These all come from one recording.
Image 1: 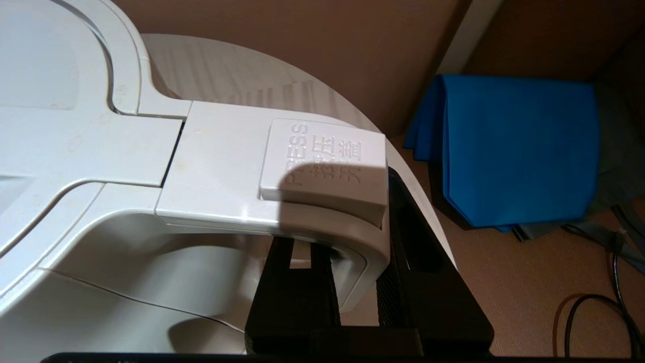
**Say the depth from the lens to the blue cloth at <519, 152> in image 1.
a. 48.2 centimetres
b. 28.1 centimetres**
a

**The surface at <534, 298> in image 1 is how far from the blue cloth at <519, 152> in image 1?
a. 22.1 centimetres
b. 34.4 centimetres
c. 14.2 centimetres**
a

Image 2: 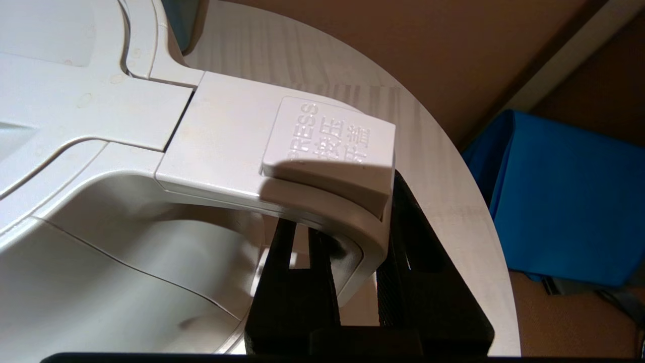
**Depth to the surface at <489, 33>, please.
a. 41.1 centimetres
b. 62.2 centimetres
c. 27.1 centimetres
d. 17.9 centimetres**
a

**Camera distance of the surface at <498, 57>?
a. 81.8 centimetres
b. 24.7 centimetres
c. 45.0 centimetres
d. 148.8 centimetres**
c

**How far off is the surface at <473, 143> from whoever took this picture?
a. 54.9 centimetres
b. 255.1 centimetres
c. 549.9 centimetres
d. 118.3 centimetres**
a

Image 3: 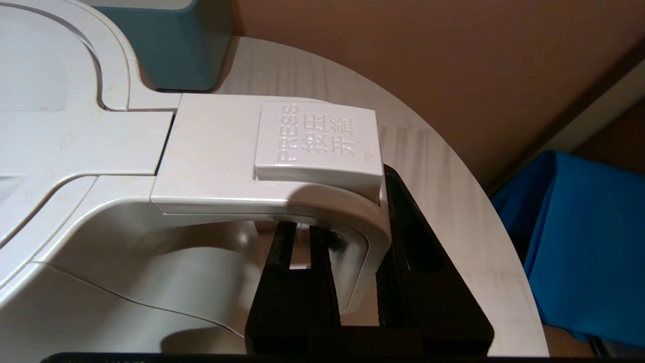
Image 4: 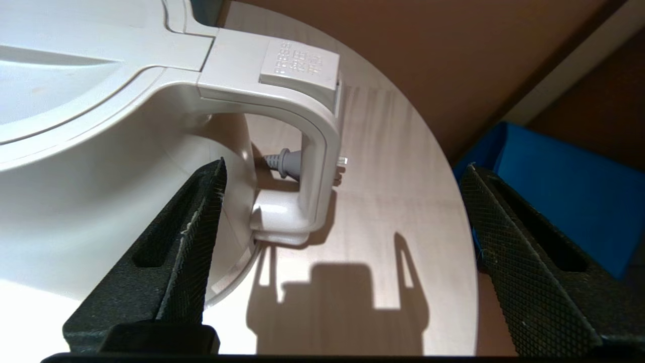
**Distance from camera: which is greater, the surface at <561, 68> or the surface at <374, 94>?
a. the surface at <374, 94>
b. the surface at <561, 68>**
b

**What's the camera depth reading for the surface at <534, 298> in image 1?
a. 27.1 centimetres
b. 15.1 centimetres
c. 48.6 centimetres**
c

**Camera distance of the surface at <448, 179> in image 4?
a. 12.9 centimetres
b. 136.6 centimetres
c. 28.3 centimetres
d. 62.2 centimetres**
c

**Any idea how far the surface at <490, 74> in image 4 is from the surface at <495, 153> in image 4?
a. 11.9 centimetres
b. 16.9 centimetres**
a

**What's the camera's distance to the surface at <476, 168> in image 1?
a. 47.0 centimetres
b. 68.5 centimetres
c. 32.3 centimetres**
a

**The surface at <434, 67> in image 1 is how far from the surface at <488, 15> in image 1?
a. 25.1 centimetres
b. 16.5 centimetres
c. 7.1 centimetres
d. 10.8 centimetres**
d

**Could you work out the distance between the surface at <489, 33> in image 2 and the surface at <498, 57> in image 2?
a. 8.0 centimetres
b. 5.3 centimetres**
b

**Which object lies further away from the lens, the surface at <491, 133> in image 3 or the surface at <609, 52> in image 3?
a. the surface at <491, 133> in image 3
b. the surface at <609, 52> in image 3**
a

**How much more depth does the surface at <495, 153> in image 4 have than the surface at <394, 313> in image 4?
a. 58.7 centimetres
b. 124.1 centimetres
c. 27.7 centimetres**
c

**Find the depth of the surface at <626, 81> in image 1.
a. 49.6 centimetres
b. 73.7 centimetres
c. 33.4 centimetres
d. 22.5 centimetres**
a

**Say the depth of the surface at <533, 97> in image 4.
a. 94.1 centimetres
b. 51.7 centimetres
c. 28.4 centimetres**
b

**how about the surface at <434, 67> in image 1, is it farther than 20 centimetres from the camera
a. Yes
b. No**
a

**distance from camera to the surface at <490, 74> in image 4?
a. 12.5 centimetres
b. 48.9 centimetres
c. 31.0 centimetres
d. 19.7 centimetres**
b

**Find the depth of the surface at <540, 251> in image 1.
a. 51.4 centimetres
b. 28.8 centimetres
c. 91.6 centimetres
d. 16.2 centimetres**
a

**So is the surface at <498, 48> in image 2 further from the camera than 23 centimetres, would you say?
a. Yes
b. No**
a

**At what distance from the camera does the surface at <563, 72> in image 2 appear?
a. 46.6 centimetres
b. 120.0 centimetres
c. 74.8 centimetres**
a

